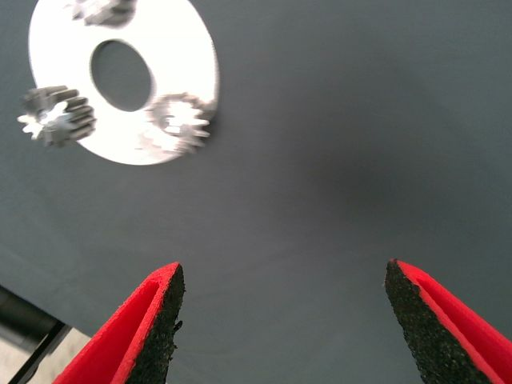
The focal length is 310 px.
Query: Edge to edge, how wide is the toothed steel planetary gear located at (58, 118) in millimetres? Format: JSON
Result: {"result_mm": 54}
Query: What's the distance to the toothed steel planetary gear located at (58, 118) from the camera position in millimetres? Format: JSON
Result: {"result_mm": 218}
